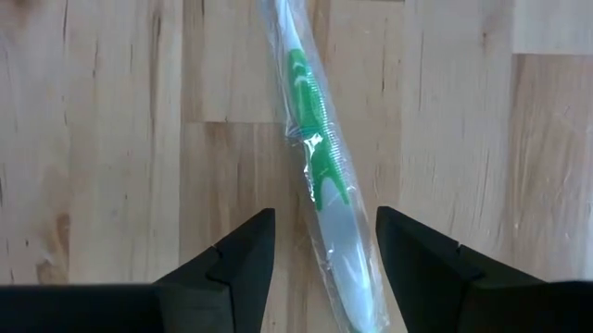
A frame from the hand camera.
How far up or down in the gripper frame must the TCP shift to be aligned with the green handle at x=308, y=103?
3.8 centimeters up
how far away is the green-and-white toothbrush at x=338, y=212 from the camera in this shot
approximately 11.4 centimeters
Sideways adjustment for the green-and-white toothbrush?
0.3 centimeters right
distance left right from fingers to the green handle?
0.8 centimeters left
